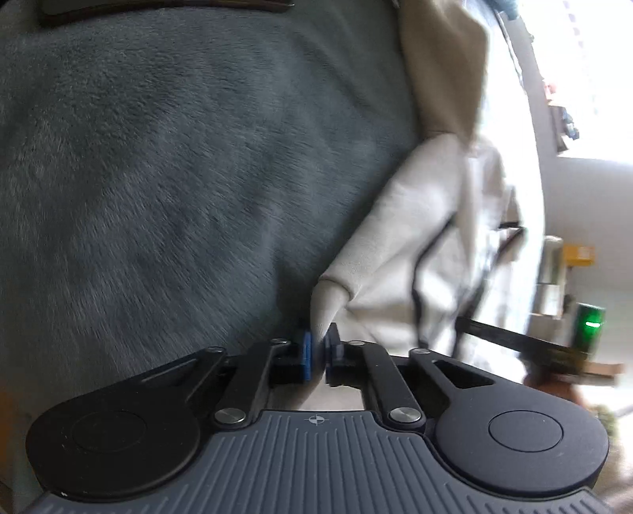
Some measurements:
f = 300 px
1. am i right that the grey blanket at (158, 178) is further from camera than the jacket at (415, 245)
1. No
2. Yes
1
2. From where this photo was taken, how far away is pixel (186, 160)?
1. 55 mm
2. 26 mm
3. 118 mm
3
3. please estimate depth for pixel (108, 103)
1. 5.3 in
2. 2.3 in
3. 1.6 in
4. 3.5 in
4
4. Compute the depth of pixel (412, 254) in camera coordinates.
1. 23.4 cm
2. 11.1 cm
1
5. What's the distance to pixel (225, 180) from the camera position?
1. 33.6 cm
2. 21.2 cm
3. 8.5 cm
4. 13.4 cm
4
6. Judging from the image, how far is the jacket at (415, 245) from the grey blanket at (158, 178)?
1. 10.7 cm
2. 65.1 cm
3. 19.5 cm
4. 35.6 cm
3
